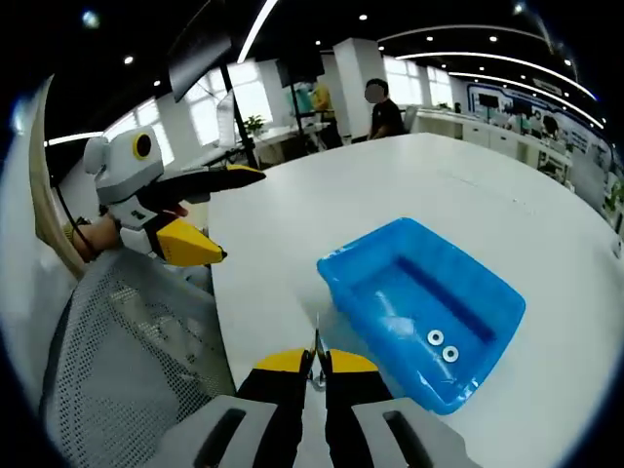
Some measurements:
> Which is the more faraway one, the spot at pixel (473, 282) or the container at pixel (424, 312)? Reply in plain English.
The container at pixel (424, 312) is further.
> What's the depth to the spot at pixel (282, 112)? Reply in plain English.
The depth is 347.6 cm.
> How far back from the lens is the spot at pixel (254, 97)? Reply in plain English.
Estimated at 309.9 cm.
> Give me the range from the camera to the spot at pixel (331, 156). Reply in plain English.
It's 67.7 cm away.
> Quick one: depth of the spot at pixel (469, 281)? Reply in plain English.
It's about 15.3 cm away.
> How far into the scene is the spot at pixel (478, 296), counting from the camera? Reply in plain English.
The camera is 14.5 cm from the spot at pixel (478, 296).
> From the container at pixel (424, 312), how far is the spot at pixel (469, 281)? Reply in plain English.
Approximately 5.5 cm.
